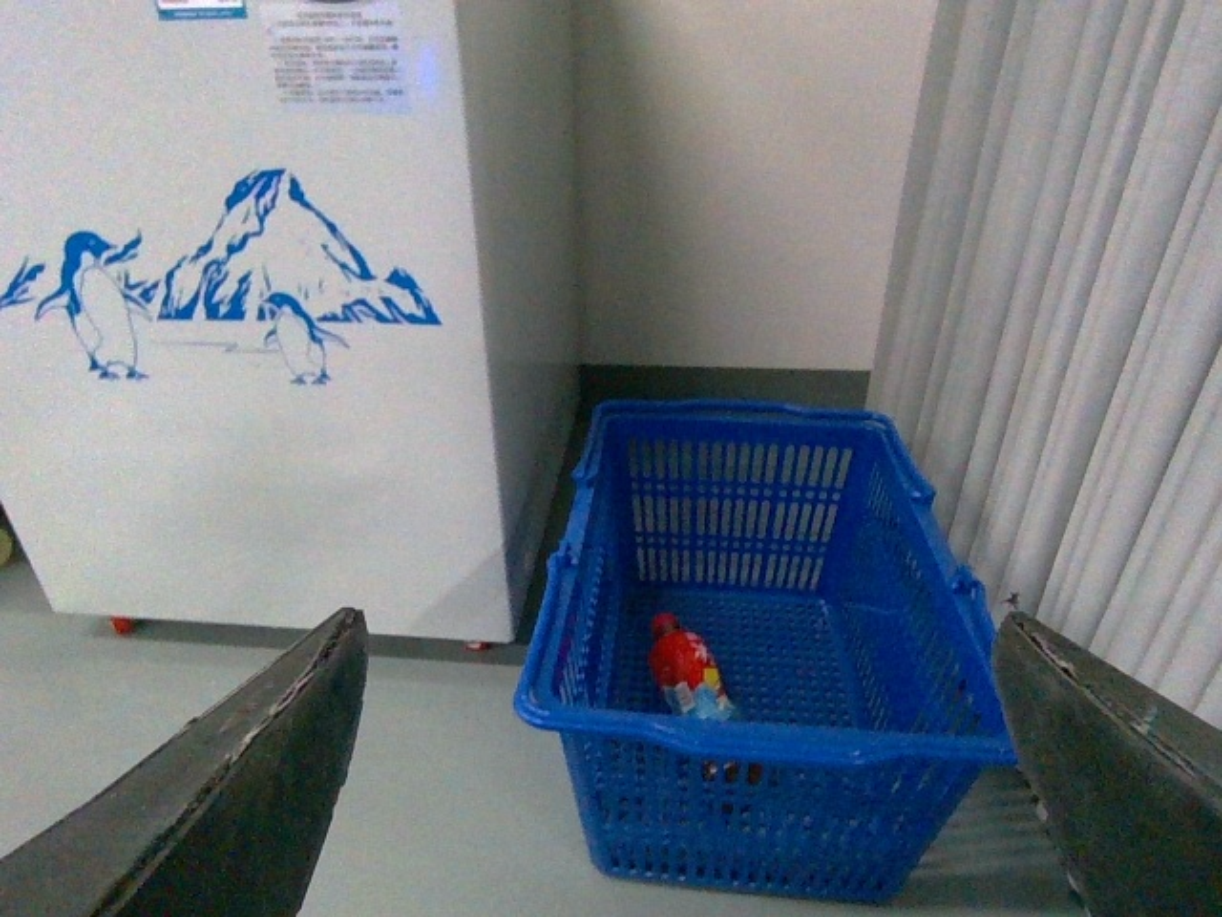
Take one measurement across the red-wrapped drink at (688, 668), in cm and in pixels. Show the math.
True span ~ 5.8 cm
Edge pixels: (659, 683), (710, 658)
Apparent span = sqrt((710 - 659)**2 + (683 - 658)**2) = 57 px
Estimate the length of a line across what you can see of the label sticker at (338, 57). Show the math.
True span ~ 9.3 cm
Edge pixels: (272, 58), (406, 56)
Apparent span = sqrt((406 - 272)**2 + (58 - 56)**2) = 134 px
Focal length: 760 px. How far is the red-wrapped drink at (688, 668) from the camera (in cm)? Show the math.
Depth = focal length * true span / apparent span = 760 * 5.8 / 57 = 77.3 cm
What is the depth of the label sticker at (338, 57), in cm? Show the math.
Depth = focal length * true span / apparent span = 760 * 9.3 / 134 = 52.7 cm
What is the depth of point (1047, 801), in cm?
9.0
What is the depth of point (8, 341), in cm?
63.6
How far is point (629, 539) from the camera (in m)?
0.869
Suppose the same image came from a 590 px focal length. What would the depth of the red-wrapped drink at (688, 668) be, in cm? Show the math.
Depth = focal length * true span / apparent span = 590 * 5.8 / 57 = 60.0 cm
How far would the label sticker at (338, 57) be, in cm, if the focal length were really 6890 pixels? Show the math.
Depth = focal length * true span / apparent span = 6890 * 9.3 / 134 = 478.2 cm
